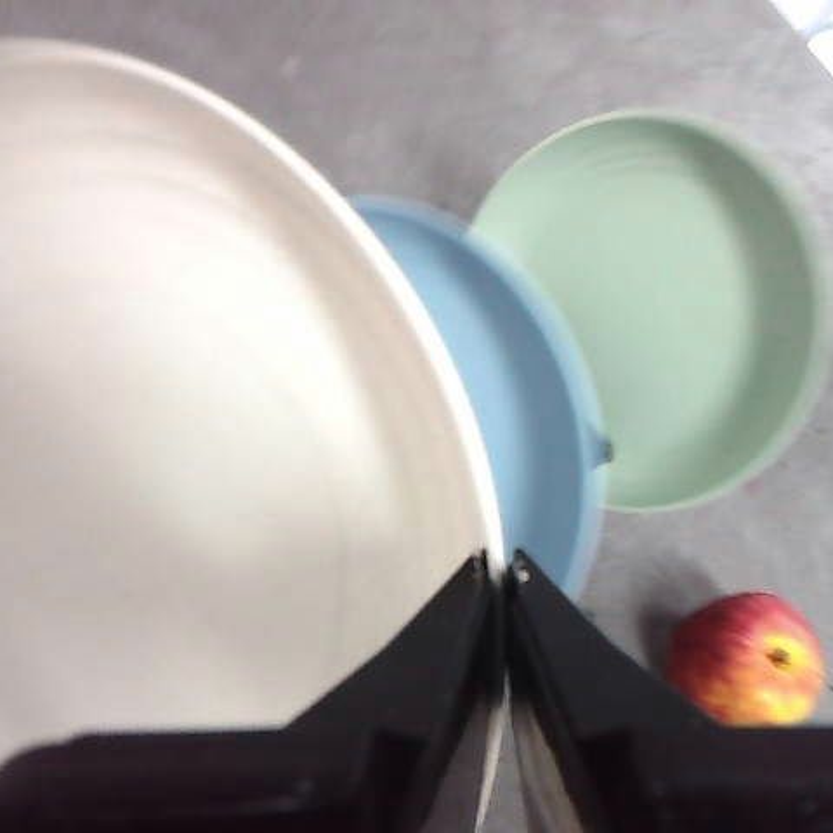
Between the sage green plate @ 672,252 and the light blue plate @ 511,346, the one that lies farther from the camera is the sage green plate.
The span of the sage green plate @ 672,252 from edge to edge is 12.8 cm.
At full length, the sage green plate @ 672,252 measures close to 18.9 cm.
